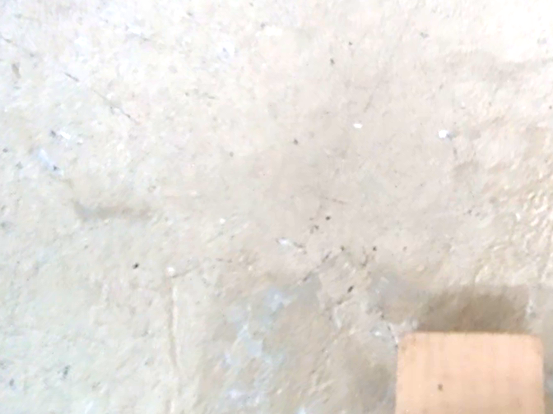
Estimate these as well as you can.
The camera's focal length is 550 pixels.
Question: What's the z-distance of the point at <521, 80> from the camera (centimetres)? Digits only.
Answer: 11.3

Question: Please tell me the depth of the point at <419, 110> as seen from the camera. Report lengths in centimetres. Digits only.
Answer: 11.8

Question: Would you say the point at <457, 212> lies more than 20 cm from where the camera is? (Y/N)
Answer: N

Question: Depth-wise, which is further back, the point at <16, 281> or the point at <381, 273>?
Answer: point at <16, 281>

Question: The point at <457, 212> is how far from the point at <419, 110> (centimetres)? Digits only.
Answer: 2.3

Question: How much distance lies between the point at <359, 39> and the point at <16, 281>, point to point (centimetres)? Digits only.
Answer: 8.5

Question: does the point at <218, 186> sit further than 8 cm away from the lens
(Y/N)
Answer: Y

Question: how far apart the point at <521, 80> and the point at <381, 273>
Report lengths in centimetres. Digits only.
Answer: 5.0

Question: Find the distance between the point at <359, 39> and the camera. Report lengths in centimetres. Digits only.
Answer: 12.7

